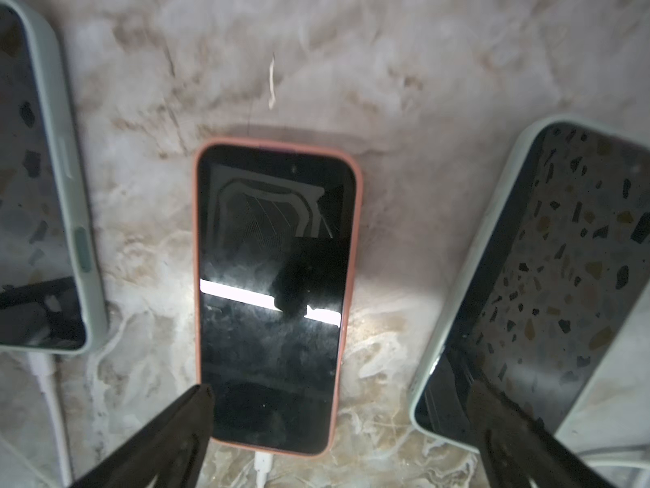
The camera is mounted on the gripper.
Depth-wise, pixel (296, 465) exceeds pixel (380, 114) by 48 millimetres.
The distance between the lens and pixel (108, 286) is 152 millimetres.
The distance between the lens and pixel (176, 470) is 84 millimetres.
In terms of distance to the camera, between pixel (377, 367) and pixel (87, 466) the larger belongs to pixel (87, 466).
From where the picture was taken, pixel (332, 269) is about 123 millimetres away.
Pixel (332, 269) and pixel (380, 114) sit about 66 millimetres from each other.
